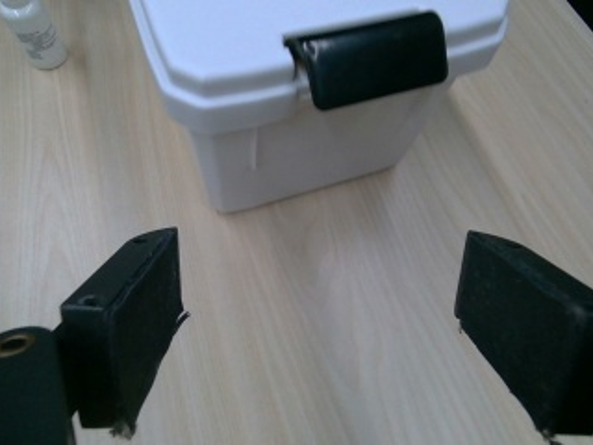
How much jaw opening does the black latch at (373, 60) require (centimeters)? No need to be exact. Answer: roughly 3 centimeters
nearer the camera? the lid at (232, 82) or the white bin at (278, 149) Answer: the lid
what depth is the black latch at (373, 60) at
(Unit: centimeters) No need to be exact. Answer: roughly 17 centimeters
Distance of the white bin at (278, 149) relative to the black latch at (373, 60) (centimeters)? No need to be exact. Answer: roughly 8 centimeters
